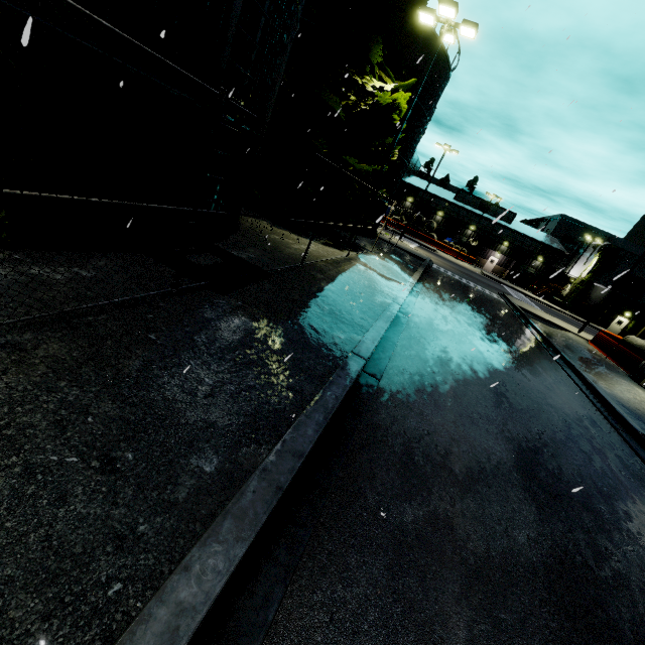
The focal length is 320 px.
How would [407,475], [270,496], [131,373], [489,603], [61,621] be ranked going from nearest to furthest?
[61,621] < [270,496] < [489,603] < [131,373] < [407,475]

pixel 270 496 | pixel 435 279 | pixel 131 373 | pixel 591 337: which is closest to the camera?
pixel 270 496

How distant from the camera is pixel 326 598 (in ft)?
8.46

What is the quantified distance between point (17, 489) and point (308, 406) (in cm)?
270

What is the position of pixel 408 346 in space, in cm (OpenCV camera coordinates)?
(223, 61, 835)

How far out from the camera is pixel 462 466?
190 inches

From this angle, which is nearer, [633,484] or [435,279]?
[633,484]

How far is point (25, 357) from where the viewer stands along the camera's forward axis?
3268mm

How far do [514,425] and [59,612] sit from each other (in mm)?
7406

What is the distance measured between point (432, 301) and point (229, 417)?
12.4m

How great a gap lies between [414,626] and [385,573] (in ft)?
1.31

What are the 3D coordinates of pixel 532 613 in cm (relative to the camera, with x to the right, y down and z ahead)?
(208, 288, 320)

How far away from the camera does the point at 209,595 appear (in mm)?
2061

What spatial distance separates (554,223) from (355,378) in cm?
8796

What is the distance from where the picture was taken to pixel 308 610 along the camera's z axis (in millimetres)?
2461

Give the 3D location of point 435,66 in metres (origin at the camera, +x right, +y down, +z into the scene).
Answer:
(7.09, -16.04, 20.17)

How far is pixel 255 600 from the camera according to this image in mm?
2320

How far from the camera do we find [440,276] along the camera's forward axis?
945 inches

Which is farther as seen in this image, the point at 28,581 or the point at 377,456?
the point at 377,456

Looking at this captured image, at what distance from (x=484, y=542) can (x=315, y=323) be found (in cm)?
498

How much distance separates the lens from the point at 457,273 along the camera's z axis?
31312mm

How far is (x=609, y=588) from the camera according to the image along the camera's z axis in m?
3.89

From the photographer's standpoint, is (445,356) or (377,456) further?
(445,356)
